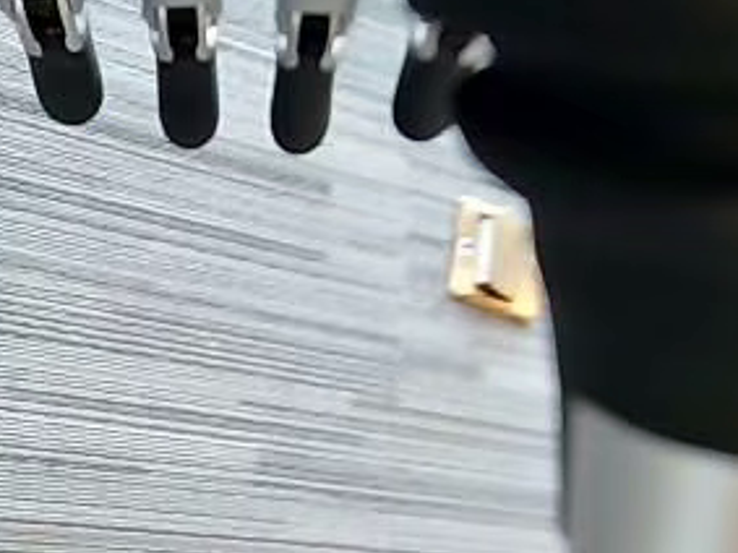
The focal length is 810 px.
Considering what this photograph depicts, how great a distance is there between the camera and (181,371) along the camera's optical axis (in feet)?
2.004

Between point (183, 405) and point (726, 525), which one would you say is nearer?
point (726, 525)

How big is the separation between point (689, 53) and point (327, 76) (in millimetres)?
131

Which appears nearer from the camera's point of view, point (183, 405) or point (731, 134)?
point (731, 134)

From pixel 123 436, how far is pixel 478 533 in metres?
0.323

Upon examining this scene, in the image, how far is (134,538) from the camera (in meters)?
0.577

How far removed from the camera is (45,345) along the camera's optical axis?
56.4cm

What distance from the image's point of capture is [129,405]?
0.587m

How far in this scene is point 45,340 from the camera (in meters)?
0.565

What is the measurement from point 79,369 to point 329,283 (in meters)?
0.216

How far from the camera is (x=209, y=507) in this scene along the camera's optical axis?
1.993 ft

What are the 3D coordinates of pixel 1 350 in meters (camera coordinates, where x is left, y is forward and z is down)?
(0.254, 0.550, 0.052)

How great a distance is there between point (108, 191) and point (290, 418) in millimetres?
227

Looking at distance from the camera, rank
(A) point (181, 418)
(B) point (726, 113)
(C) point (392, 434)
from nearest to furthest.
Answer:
(B) point (726, 113), (A) point (181, 418), (C) point (392, 434)

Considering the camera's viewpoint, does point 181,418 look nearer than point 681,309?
No

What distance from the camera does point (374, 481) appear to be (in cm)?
67.9

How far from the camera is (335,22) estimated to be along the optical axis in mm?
161

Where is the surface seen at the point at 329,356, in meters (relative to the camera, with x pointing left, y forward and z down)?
(0.033, 0.676, 0.066)

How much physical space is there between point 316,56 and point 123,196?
18.66 inches

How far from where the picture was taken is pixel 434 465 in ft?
2.330

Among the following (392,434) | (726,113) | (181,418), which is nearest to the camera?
(726,113)

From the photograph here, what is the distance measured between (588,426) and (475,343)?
27.40 inches

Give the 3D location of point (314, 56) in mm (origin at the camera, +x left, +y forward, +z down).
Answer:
(12, 169, -46)
